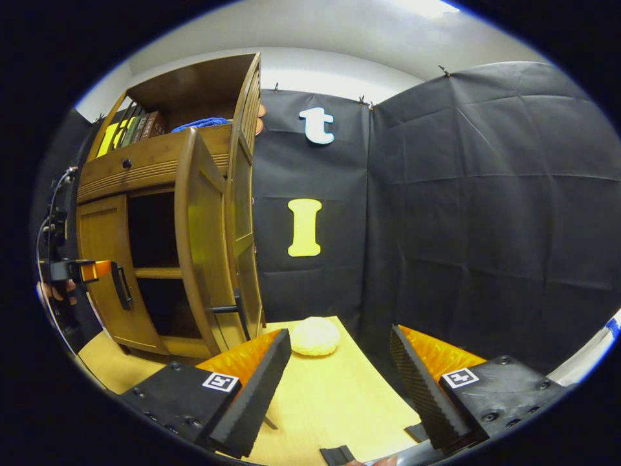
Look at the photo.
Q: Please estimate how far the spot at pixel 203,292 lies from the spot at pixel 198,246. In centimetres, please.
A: ~4.5 centimetres
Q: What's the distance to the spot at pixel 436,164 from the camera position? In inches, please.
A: 25.5 inches or so.
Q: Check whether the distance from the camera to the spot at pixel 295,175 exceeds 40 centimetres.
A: yes
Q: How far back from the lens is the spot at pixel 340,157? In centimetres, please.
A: Close to 99.2 centimetres.
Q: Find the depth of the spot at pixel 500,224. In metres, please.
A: The depth is 0.415 metres.
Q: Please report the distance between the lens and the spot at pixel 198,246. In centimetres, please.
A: Close to 16.4 centimetres.
